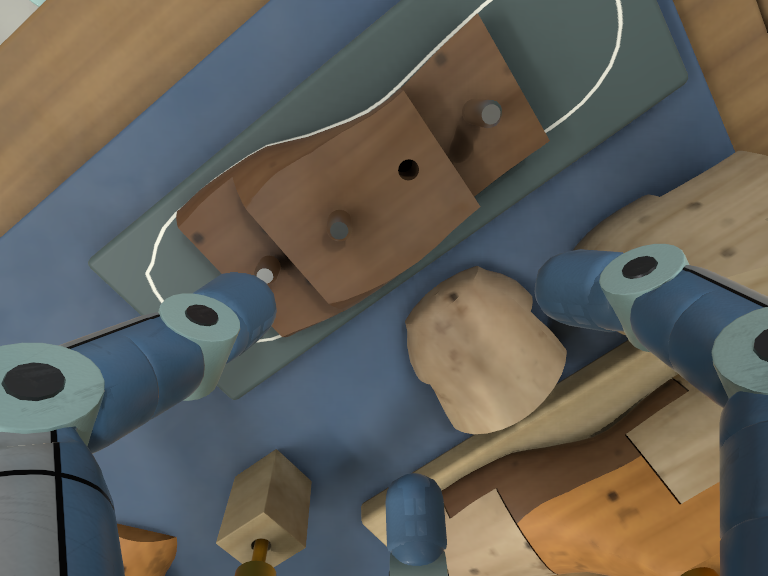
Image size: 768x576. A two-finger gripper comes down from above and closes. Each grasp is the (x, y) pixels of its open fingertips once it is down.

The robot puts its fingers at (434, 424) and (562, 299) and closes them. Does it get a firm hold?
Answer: Yes

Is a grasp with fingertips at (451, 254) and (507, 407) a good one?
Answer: Yes

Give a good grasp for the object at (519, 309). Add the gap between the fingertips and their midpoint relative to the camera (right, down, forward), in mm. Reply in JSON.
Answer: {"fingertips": [[416, 415], [568, 297]], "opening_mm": 89, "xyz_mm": [48, 33, 222]}

